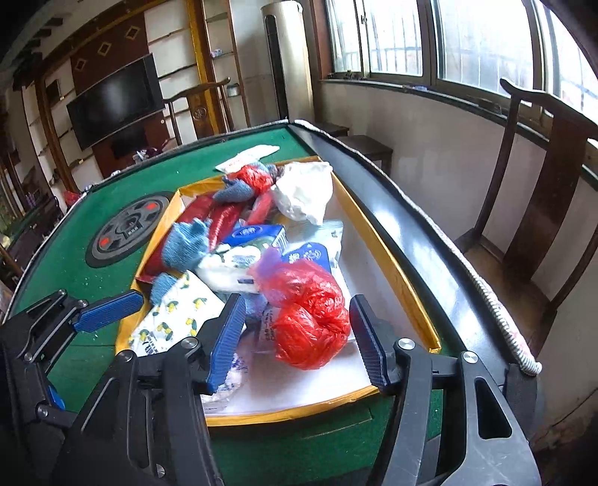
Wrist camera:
depth reading for the surface at x=338, y=188: 305 mm
depth reading for the surface at x=256, y=68: 1982 mm
the surface at x=276, y=379 depth (from camera): 163 mm
distance from camera to the surface at x=357, y=55: 1184 mm
nearest pick (the surface at x=151, y=153, the surface at x=132, y=227): the surface at x=132, y=227
